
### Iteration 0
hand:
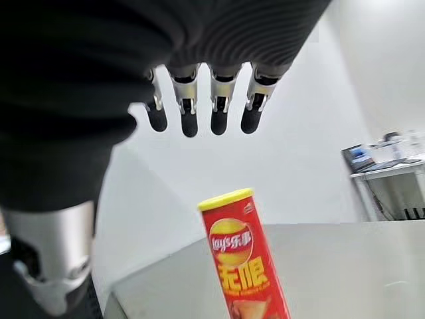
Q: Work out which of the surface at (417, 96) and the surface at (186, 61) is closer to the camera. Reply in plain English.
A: That would be the surface at (186, 61).
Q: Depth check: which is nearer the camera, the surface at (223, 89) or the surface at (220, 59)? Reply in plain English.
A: The surface at (220, 59), it seems.

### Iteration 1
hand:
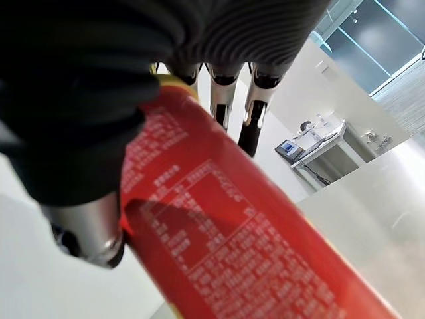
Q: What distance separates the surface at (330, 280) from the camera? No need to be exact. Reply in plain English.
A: Roughly 3 in from the viewpoint.
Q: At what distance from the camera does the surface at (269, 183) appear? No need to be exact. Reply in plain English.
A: About 4 in from the camera.
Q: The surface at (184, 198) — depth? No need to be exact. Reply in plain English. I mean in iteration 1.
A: The surface at (184, 198) sits about 3 in away.
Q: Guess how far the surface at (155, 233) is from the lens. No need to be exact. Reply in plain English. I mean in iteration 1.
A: Close to 3 in.
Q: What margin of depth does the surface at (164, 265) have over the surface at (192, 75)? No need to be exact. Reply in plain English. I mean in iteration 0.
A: 21 in behind.
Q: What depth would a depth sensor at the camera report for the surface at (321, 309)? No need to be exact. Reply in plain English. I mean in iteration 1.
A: It's about 3 in away.
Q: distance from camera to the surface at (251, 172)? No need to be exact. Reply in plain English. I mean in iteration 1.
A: Estimated at 4 in.
